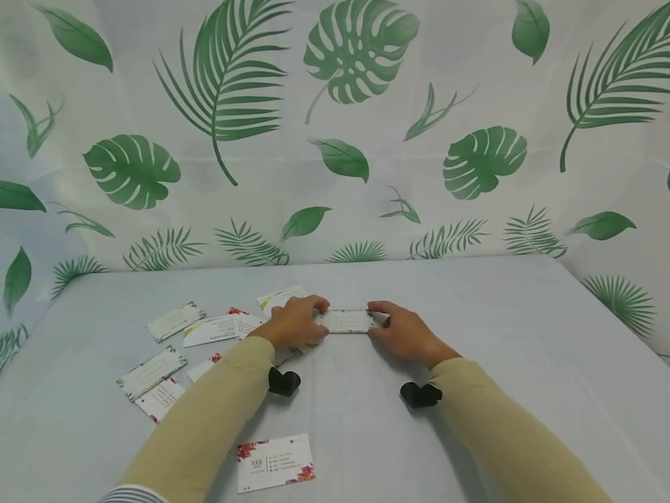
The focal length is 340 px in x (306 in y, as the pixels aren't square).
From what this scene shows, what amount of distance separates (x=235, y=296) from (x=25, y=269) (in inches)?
13.18

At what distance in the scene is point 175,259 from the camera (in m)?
0.68

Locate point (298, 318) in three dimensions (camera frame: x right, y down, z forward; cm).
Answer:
(-5.5, 10.9, 49.2)

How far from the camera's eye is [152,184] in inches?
22.40

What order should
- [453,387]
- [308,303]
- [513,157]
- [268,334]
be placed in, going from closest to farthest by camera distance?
[453,387] → [268,334] → [308,303] → [513,157]

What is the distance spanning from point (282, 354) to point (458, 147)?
46.5 cm

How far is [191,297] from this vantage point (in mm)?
620

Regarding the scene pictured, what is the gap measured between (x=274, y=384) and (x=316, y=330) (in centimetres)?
11.5

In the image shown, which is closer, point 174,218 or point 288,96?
point 288,96

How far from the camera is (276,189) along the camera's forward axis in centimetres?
59.1

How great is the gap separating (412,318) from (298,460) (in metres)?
0.25

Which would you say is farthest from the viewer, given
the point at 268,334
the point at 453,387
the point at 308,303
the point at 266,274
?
the point at 266,274

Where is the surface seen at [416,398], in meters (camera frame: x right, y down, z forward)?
(0.106, 0.214, 0.452)

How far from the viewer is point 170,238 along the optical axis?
2.129 feet

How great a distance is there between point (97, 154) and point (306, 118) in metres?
0.34

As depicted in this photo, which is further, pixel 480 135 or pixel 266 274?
pixel 266 274

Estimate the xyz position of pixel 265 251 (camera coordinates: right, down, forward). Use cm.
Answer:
(-14.6, 0.1, 69.5)

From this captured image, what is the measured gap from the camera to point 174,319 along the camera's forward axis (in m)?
0.57

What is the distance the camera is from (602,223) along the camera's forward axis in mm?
668

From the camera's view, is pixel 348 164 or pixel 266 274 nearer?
pixel 348 164

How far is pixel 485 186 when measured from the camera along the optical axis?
63.4 cm

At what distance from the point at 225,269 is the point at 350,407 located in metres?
0.40

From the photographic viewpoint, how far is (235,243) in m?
0.67
